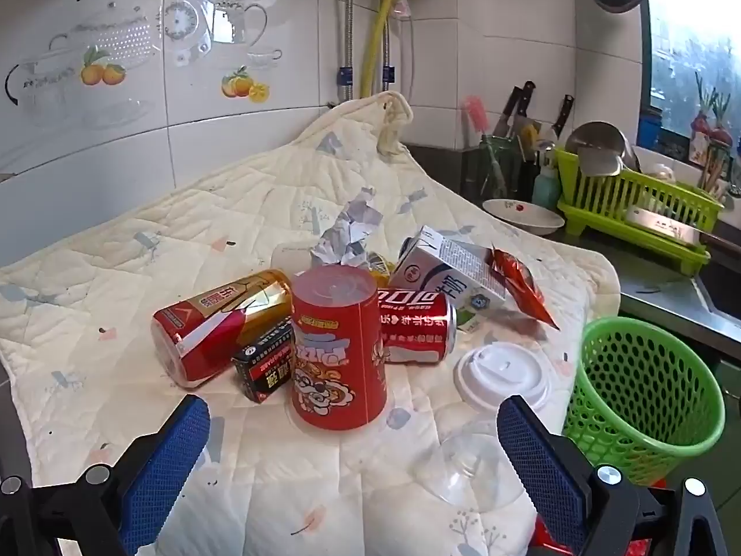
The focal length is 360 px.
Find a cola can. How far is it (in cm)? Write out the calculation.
Pixel: (418, 329)
Edges: (417, 291), (417, 363)
Span in pixels = 363 - 291 = 72 px
Physical span ~ 6.5 cm
Distance = focal length * physical span / span in pixels = 360 * 6.5 / 72 = 32.5 cm
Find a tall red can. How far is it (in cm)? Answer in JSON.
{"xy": [339, 347], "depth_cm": 22.2}
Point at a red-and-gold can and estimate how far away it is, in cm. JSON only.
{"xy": [218, 322], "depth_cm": 29.2}
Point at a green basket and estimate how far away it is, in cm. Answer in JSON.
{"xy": [646, 393], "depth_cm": 44.1}
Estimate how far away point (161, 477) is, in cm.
7.4
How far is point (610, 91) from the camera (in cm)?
66.7
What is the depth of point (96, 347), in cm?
33.3
